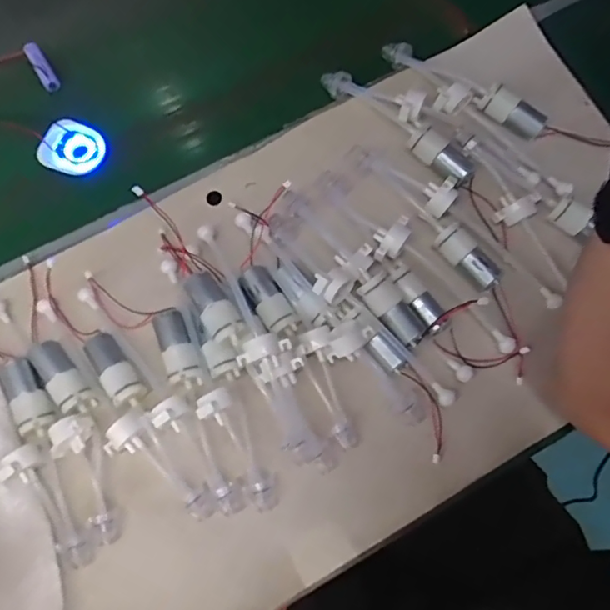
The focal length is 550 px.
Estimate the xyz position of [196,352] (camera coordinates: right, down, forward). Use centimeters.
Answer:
(-8.6, 3.7, 43.5)

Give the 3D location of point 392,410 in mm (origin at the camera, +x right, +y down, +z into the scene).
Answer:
(68, 81, 425)

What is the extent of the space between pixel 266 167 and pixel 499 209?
0.207 metres

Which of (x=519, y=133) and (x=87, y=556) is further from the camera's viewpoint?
(x=519, y=133)

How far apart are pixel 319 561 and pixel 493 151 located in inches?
14.37

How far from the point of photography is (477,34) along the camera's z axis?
507 millimetres

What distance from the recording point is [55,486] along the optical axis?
41.7cm

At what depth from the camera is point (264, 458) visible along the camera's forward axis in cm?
42.5

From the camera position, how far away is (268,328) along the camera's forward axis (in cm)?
43.9

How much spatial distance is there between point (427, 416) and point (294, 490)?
11.7cm

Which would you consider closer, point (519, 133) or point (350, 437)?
point (350, 437)

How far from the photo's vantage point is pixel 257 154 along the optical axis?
1.617 feet

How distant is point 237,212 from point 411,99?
0.179m

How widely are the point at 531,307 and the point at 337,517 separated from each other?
9.06 inches

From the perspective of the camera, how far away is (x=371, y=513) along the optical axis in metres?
0.417

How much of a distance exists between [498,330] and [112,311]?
315 mm

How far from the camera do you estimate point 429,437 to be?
0.423m

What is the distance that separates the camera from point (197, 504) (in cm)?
41.1

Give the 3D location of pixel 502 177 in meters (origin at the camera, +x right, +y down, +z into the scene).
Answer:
(0.169, -0.109, 0.471)

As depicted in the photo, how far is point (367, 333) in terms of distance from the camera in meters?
0.416

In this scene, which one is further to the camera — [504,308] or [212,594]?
[504,308]
